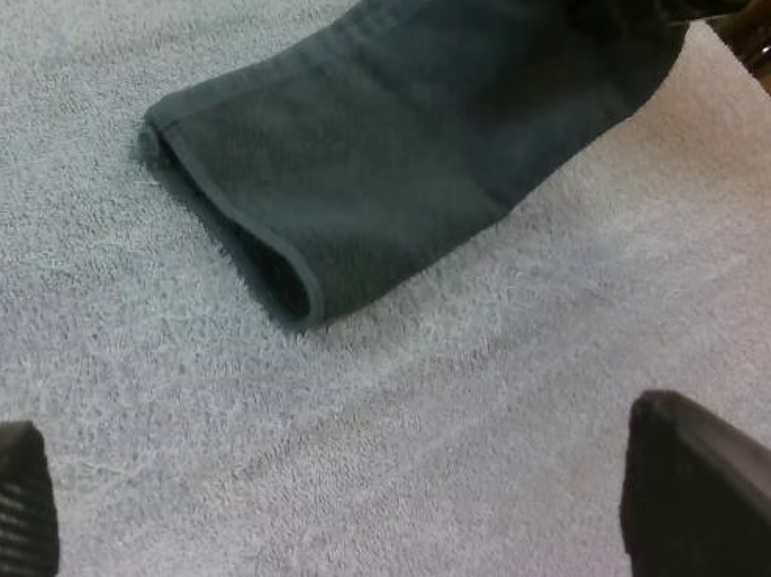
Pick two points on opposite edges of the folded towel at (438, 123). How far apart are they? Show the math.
Real size ~ 12.4 cm
Endpoints: (362, 1), (498, 220)
Size in the image = sqrt((498 - 362)**2 + (220 - 1)**2) = 258 px
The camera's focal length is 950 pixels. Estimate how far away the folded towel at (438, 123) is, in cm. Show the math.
Depth = focal length * real size / size in the image = 950 * 12.4 / 258 = 45.7 cm
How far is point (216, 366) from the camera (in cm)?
34.6
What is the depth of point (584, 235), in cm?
45.6
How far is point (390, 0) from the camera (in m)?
0.453
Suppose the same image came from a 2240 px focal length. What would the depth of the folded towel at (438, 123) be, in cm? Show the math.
Depth = focal length * real size / size in the image = 2240 * 12.4 / 258 = 107.7 cm
